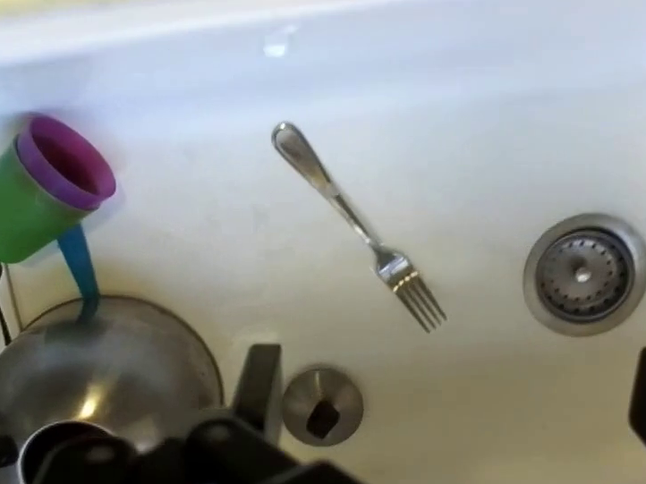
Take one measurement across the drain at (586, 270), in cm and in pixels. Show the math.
Real size ≈ 10.8 cm
Endpoints: (586, 215), (586, 335)
Size in pixels = 335 − 215 = 120 px
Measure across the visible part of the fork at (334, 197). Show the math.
Real size ≈ 22.1 cm
Endpoints: (274, 127), (440, 323)
Size in pixels = √((440 − 274)² + (323 − 127)²) = 257 px
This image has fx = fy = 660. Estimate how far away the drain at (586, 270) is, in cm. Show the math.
Depth = focal length × real size / size in pixels = 660 × 10.8 / 120 = 59.4 cm
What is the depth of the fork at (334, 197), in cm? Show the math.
Depth = focal length × real size / size in pixels = 660 × 22.1 / 257 = 56.8 cm
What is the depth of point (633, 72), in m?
0.53
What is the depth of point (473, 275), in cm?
57.5
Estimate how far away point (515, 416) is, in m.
0.61
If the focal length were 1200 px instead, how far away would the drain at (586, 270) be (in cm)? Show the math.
Depth = focal length × real size / size in pixels = 1200 × 10.8 / 120 = 108.0 cm
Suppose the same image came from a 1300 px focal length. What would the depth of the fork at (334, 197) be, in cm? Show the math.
Depth = focal length × real size / size in pixels = 1300 × 22.1 / 257 = 111.8 cm
